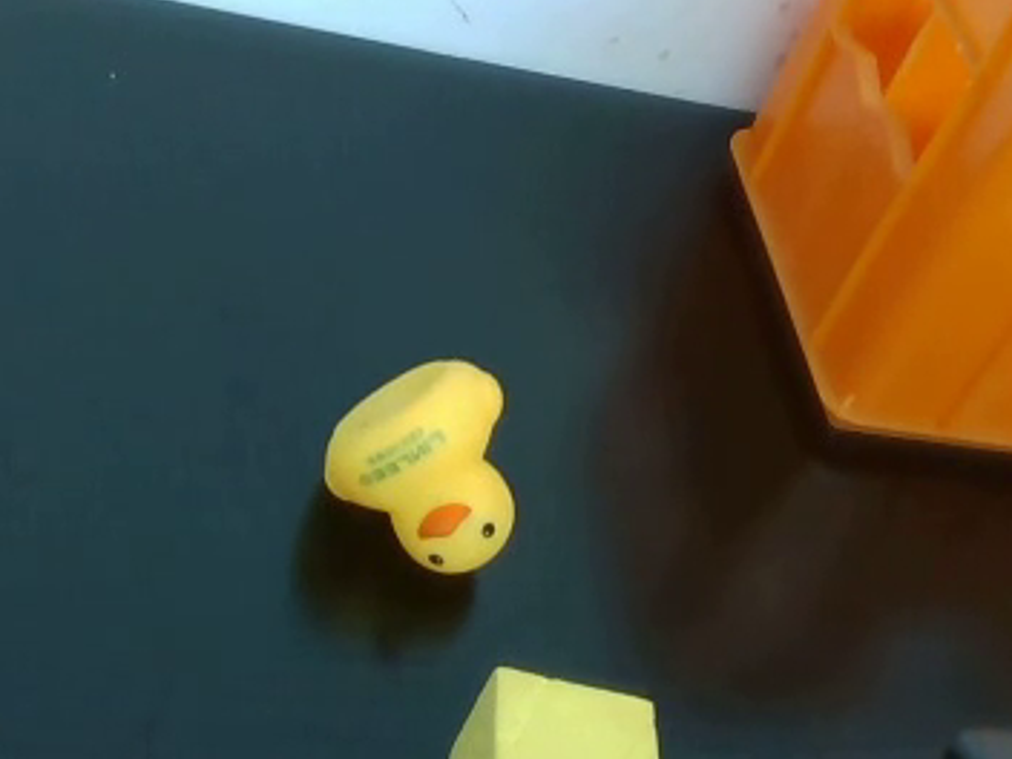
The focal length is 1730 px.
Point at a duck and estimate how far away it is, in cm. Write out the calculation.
Pixel: (409, 455)
Endpoints: (407, 372), (427, 566)
Apparent span = sqrt((427 - 407)^2 + (566 - 372)^2) = 195 px
Actual span: about 5.1 cm
Depth = focal length * actual span / apparent span = 1730 * 5.1 / 195 = 45.2 cm
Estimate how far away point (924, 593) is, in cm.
49.3
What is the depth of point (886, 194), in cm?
51.7
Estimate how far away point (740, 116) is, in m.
0.656
